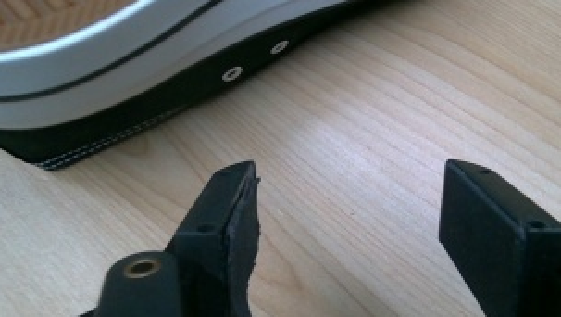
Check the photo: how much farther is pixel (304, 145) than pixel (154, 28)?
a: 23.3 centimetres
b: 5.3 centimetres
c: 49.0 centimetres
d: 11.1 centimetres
b
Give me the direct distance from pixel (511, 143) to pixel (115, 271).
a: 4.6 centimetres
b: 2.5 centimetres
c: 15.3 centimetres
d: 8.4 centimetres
c
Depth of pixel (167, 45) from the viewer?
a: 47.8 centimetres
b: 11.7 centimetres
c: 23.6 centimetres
b
